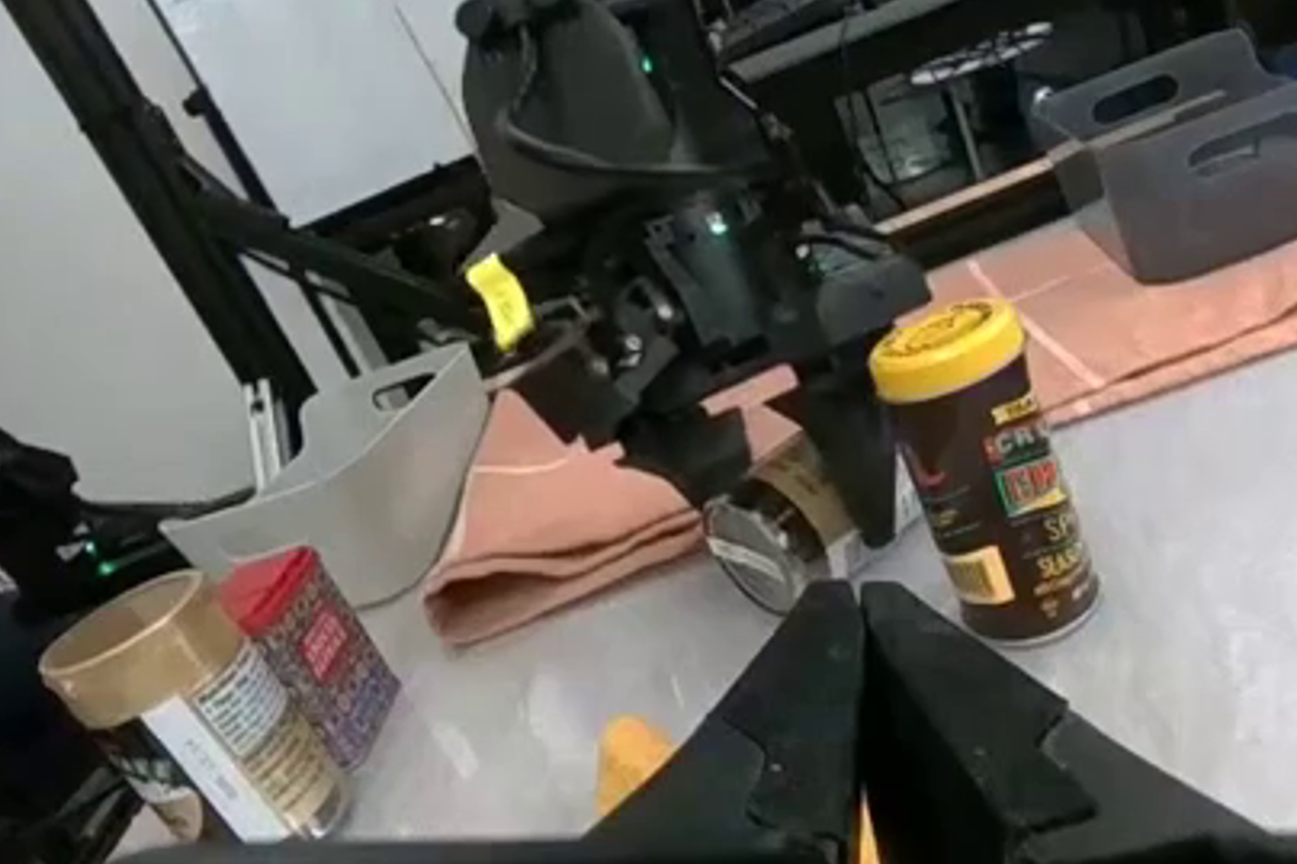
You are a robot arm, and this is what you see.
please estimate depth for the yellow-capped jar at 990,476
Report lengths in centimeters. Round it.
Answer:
That's 33 cm.
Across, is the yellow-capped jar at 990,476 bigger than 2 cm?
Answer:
yes
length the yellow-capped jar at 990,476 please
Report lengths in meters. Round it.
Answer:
Best guess, 0.12 m.
